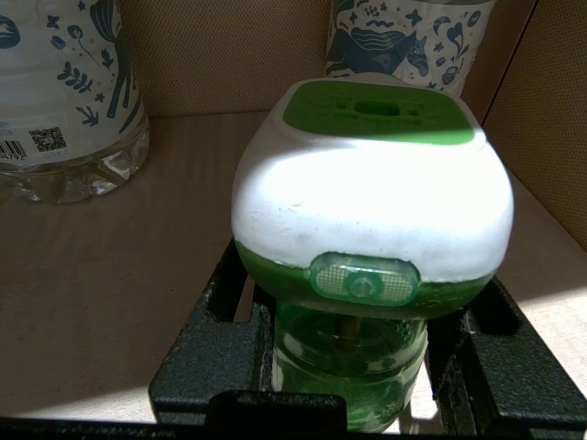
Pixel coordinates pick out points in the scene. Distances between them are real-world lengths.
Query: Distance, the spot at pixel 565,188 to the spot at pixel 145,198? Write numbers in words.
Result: Nineteen centimetres.
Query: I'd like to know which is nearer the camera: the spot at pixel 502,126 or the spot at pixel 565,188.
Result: The spot at pixel 565,188.
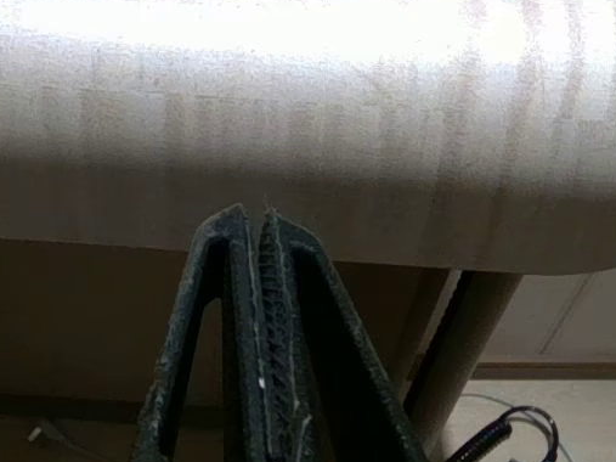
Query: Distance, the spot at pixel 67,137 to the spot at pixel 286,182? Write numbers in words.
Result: Six centimetres.
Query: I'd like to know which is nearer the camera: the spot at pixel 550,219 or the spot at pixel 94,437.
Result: The spot at pixel 550,219.
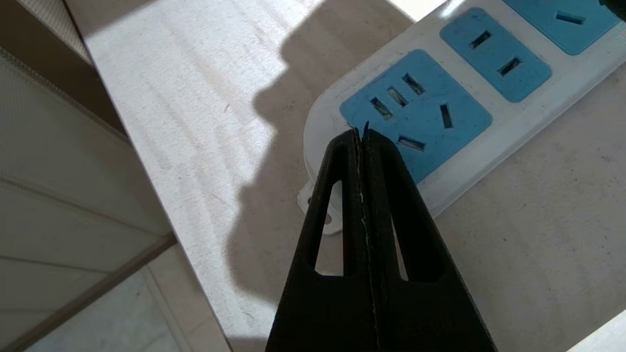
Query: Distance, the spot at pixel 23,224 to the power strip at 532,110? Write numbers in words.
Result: Sixty-three centimetres.
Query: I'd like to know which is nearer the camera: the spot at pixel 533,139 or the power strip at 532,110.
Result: The power strip at 532,110.
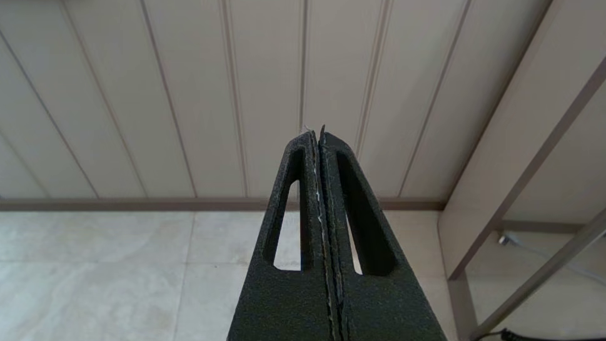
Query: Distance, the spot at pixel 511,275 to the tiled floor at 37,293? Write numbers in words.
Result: One hundred four centimetres.
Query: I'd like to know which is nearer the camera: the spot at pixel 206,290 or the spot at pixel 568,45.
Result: The spot at pixel 568,45.
